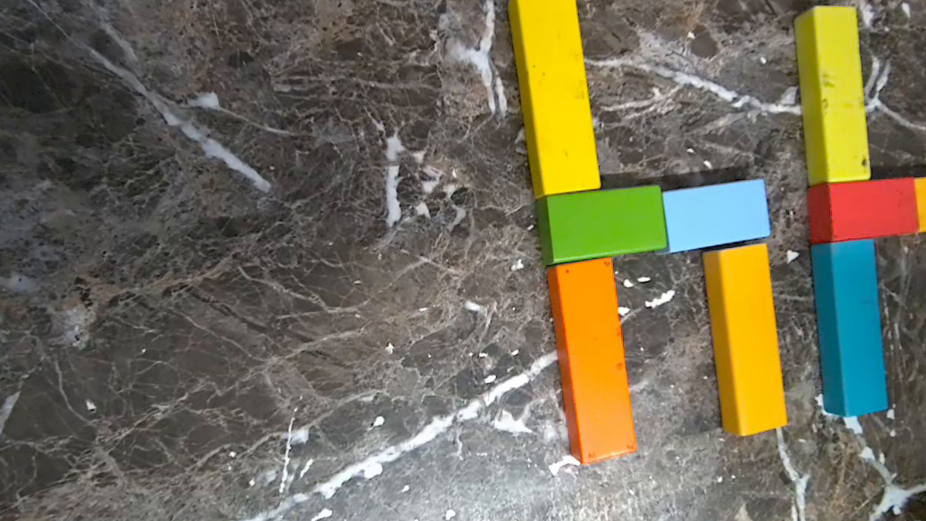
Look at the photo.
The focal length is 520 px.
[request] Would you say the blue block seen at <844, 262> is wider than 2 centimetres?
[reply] Yes
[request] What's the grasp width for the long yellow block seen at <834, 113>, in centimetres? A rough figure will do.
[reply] 3 centimetres
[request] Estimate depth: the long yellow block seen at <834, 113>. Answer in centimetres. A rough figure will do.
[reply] Looks like 28 centimetres.
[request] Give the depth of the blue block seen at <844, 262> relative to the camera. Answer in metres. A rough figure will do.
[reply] About 0.28 metres.
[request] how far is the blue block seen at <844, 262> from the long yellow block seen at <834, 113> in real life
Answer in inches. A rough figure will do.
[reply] I get 3 inches.
